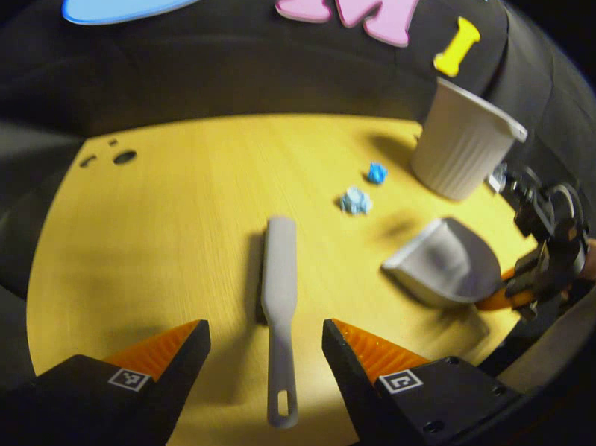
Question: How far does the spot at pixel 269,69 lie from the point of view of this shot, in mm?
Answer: 408mm.

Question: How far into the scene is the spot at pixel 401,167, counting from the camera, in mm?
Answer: 530mm.

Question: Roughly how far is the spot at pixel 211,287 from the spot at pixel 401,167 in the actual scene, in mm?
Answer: 501mm.

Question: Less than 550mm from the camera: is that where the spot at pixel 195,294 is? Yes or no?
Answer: Yes.

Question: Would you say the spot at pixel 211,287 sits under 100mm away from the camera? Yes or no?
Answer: No.

